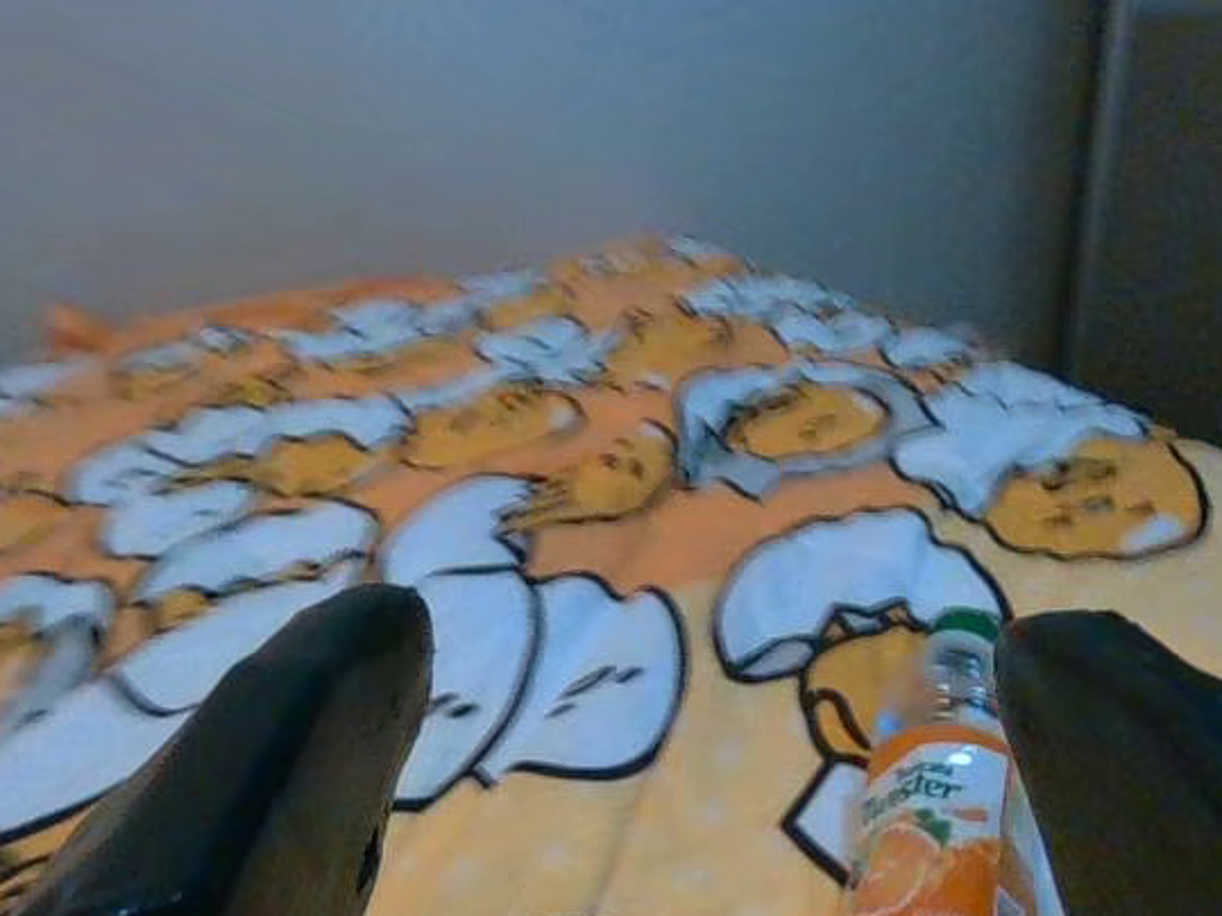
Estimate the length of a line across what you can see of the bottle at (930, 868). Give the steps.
Physical size ≈ 4.8 cm
Edges: (848, 877), (1026, 859)
Apparent size = √((1026 − 848)² + (877 − 859)²) = 179 px
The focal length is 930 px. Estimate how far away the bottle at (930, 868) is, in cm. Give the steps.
Distance from the camera = focal length × physical size ÷ apparent size = 930 × 4.8 ÷ 179 = 24.9 cm
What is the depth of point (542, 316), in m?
0.902
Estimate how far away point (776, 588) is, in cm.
41.4
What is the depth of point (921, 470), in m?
0.497
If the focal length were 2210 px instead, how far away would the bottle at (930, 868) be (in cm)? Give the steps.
Distance from the camera = focal length × physical size ÷ apparent size = 2210 × 4.8 ÷ 179 = 59.3 cm
